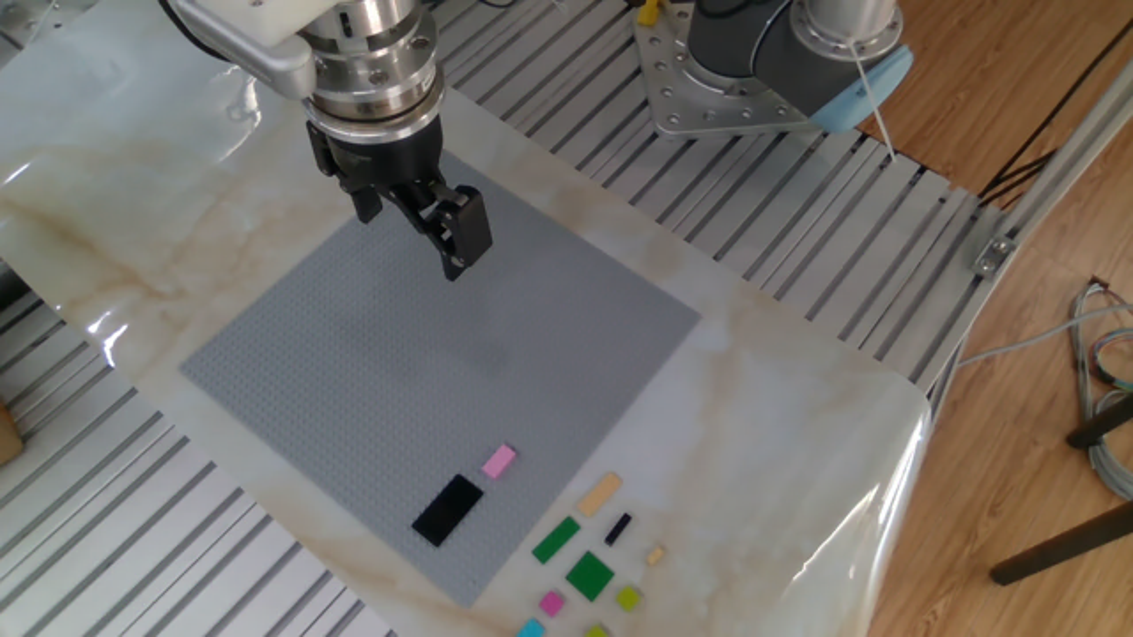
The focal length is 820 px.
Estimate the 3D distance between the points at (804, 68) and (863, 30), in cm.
7.6
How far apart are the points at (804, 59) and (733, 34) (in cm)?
10.6
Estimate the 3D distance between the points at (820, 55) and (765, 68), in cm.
8.9
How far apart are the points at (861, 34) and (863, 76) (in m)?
0.051
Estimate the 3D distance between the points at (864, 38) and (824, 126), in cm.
11.5
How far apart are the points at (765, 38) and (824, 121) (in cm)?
11.2
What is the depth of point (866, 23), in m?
0.796
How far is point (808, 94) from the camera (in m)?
0.889
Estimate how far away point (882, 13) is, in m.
0.786
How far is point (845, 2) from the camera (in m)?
0.780
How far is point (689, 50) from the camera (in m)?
1.017
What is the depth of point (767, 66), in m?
0.915
